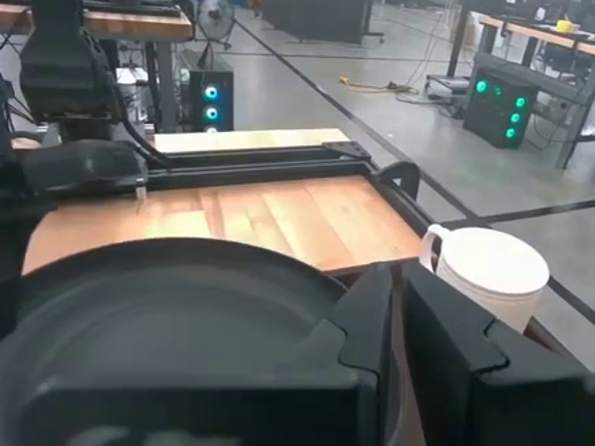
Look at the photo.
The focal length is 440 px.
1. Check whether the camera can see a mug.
Yep
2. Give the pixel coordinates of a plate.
[131, 325]
